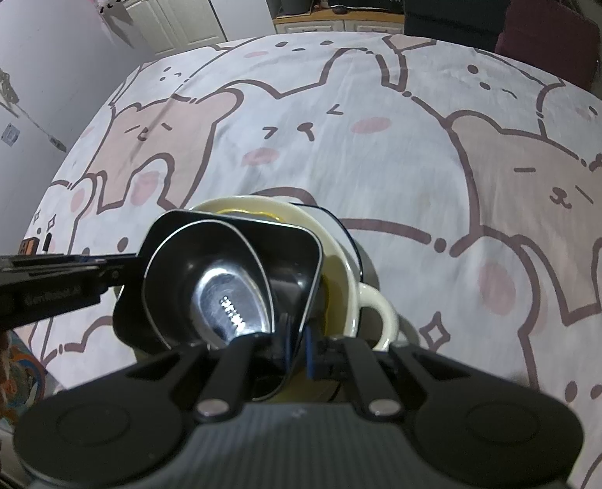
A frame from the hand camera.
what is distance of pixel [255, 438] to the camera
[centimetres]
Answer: 4.6 centimetres.
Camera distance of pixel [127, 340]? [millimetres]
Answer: 151 millimetres.
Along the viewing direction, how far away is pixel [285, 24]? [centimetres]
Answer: 167.3 centimetres.
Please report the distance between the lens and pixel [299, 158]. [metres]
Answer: 0.322 metres.
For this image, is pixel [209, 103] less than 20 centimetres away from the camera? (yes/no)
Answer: No.
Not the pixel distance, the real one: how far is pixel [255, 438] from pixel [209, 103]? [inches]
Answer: 18.7 inches.
